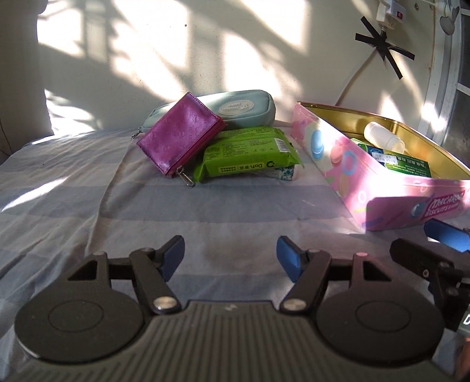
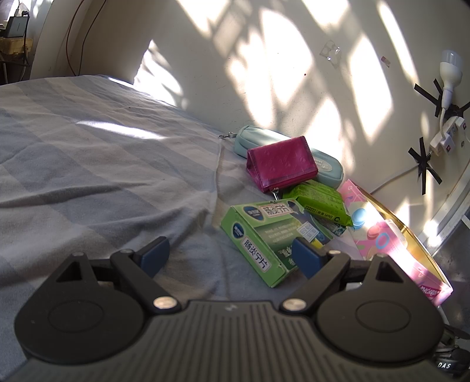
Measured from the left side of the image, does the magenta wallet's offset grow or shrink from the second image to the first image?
shrink
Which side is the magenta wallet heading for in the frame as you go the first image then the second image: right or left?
right
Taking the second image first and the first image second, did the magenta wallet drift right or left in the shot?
left
